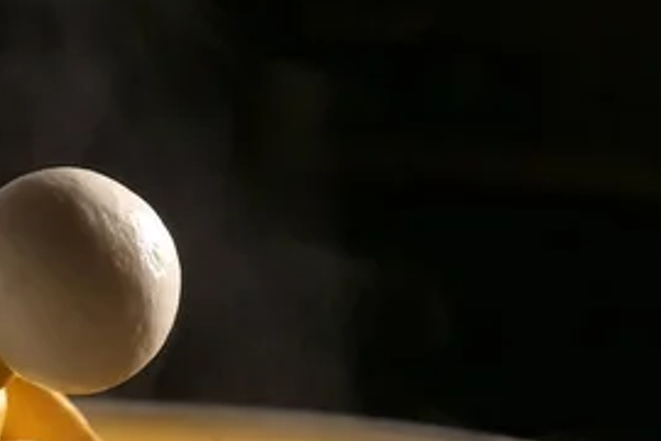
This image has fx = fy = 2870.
The white cheese ball @ x=72, y=278 lies at roughly 62.5 centimetres from the camera.
